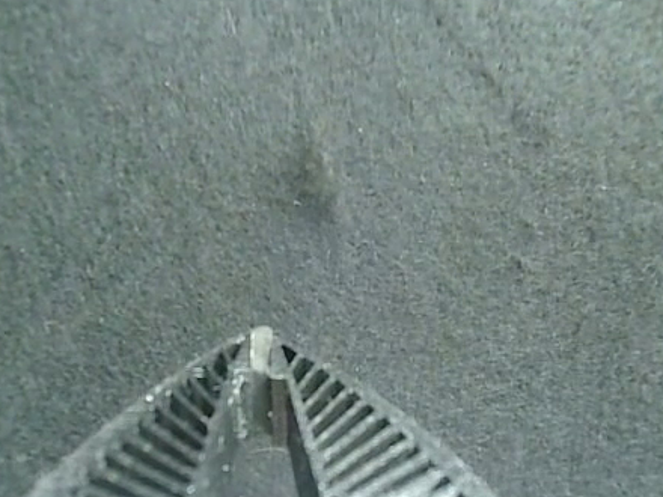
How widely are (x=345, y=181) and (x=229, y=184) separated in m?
0.023

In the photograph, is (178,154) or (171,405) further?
(178,154)

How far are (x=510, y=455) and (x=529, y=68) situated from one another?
0.078 m

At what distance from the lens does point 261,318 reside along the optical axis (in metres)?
0.135

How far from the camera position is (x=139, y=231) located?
5.32 inches

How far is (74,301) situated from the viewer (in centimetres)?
13.3

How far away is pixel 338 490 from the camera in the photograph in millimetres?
90

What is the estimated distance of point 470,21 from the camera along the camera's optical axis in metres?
0.143

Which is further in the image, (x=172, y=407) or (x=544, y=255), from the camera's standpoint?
(x=544, y=255)

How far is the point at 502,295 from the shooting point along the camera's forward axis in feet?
0.450

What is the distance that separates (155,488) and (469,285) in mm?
74

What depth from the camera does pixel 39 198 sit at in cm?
13.4

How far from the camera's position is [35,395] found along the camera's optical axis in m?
0.131

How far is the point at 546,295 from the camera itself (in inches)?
5.44

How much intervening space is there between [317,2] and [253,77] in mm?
20

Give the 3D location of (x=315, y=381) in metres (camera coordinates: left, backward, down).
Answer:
(0.003, -0.113, 0.022)

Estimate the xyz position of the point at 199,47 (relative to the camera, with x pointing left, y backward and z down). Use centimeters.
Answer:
(2.7, -13.9, -4.1)

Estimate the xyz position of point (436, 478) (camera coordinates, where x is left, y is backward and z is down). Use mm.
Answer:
(-14, -91, 31)

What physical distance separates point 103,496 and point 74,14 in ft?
0.316

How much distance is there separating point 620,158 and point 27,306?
0.122 metres
